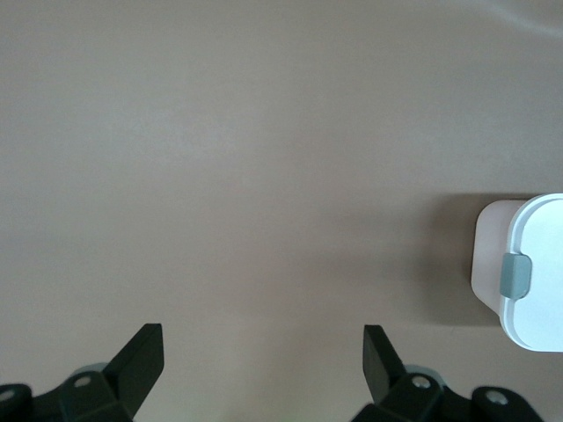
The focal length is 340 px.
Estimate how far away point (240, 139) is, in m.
0.607
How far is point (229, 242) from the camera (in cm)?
63.1
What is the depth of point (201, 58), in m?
0.588
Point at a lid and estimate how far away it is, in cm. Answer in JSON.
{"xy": [532, 263], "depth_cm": 48.3}
